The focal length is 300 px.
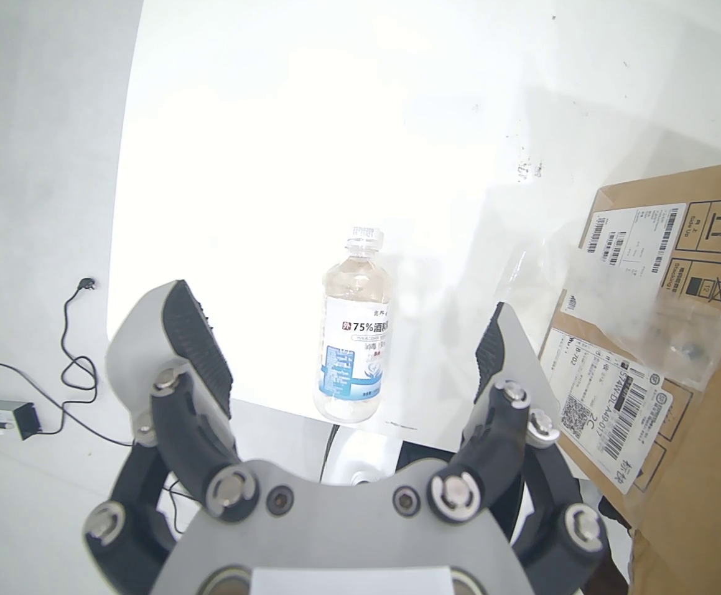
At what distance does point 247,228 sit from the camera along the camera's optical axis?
30.5 cm

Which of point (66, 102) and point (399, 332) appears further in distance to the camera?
point (66, 102)

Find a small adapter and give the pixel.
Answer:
(5, 419)

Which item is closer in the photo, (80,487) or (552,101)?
(552,101)

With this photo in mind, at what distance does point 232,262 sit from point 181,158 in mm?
120

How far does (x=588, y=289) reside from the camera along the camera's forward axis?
28.7 cm

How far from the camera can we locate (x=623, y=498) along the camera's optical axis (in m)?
0.196

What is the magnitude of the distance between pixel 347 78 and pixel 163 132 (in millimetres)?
198

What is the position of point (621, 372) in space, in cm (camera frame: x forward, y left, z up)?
(22.9, -20.2, -5.8)

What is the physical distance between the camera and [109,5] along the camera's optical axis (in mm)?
797

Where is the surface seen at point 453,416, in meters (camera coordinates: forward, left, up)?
(0.341, -0.106, -0.134)

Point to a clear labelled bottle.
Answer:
[357, 345]

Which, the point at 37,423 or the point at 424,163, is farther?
the point at 37,423

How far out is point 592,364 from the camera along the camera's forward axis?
26.0 cm

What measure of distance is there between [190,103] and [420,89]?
23.1 cm

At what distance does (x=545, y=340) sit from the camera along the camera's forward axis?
0.321m

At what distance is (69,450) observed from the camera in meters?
1.074

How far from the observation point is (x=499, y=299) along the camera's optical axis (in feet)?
1.026

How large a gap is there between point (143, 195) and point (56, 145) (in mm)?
1050
